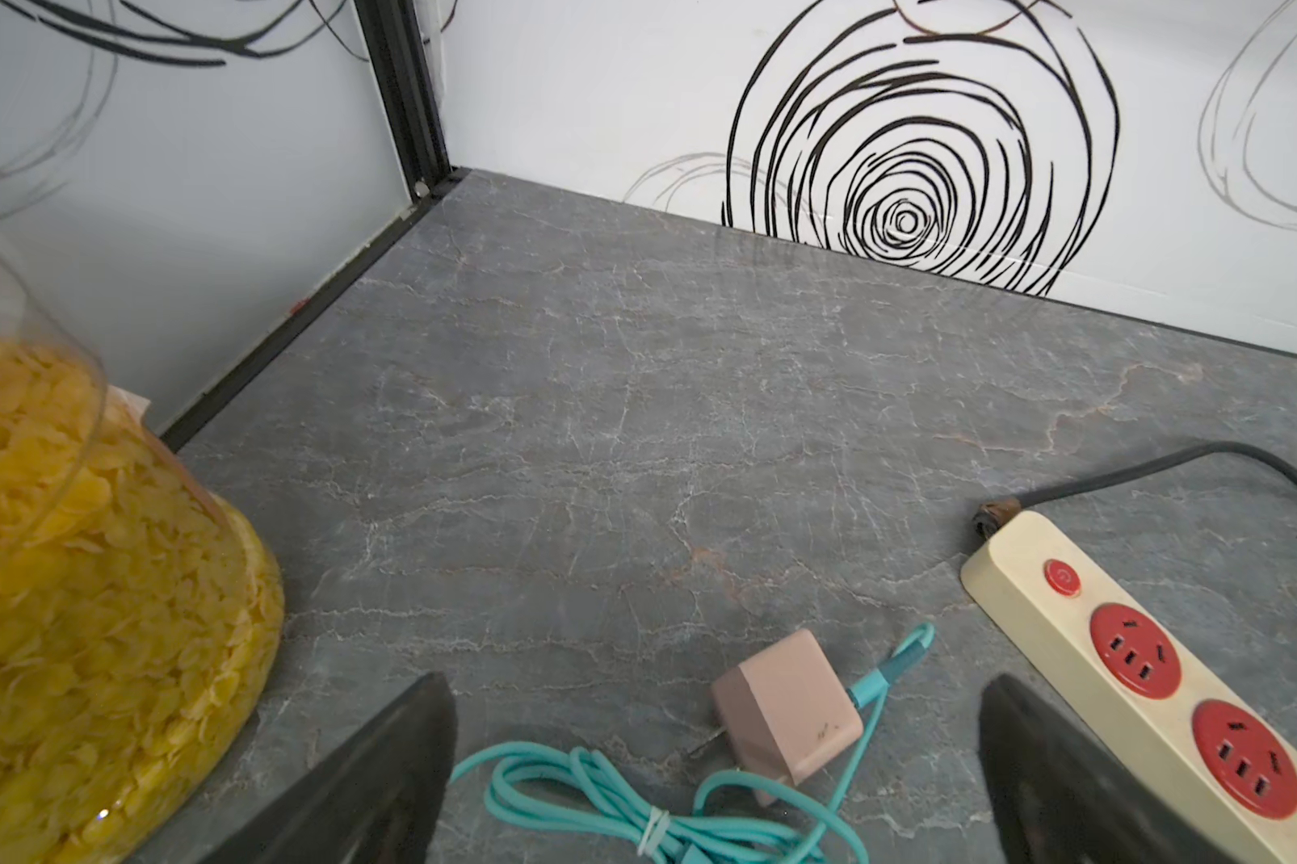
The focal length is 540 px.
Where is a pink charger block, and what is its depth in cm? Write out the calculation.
Pixel: (790, 711)
Opposite edges: (731, 745), (840, 682)
Span in pixels = sqrt((840 - 731)**2 + (745 - 682)**2) = 126 px
True span ~ 4.6 cm
Depth = focal length * true span / span in pixels = 540 * 4.6 / 126 = 19.7 cm
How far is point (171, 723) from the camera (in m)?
0.17
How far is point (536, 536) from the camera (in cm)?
26.3
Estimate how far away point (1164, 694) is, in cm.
22.2
